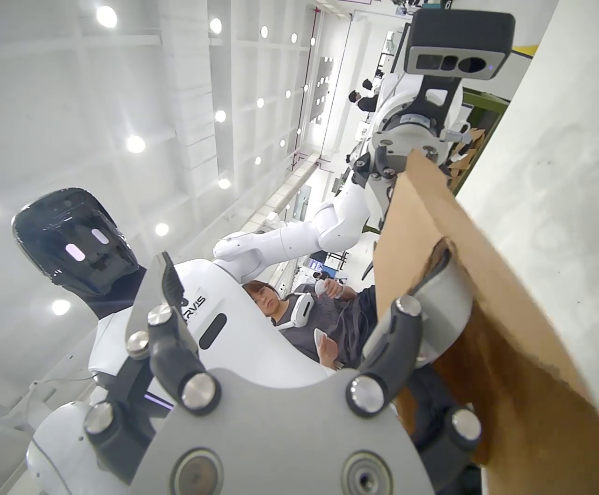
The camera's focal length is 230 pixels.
### If I drew a straight line from the spot at (188, 252) to the spot at (431, 25), how long would it be, in millimeters?
5781 millimeters

### depth of the spot at (188, 252)
Answer in millimeters.
5289 millimeters

### How far does the spot at (431, 25) lie from the point of view of this shot, in millimeters?
136 millimeters

### Assess if the spot at (108, 406) is at a larger distance from the camera than the spot at (265, 367). Return a boolean.
false

